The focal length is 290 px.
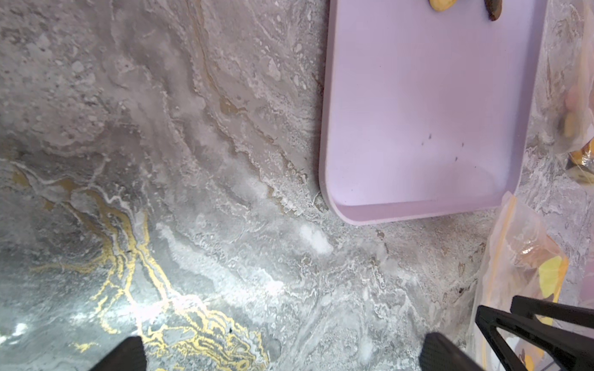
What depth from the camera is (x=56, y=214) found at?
115mm

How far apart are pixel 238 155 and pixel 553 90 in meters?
0.428

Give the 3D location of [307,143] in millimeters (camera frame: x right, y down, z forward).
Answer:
(6, -25, 179)

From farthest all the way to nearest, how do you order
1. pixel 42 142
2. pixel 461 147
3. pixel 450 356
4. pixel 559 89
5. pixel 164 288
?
pixel 559 89
pixel 461 147
pixel 164 288
pixel 42 142
pixel 450 356

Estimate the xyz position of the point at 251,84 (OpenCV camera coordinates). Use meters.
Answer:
(-0.025, -0.051, 0.154)

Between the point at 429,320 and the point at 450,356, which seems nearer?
the point at 450,356

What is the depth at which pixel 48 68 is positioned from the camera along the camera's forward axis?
0.107 meters

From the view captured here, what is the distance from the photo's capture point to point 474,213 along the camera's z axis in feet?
1.004

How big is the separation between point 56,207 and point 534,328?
10.44 inches

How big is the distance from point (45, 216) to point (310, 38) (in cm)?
15.5

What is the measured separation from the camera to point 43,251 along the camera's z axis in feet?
0.373

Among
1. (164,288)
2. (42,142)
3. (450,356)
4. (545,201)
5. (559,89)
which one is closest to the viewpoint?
(450,356)

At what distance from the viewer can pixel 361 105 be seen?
0.195m

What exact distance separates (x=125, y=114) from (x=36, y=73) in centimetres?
3.2

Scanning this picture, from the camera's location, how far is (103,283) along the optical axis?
0.417ft

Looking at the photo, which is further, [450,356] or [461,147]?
[461,147]

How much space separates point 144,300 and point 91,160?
0.221ft

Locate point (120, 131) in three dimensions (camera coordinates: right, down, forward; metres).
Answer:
(-0.078, -0.022, 0.124)

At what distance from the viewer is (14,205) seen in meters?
0.107

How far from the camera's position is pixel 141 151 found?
0.129m

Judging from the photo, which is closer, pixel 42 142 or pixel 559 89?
pixel 42 142

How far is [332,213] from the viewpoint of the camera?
0.651ft

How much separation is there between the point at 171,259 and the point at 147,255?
11 mm
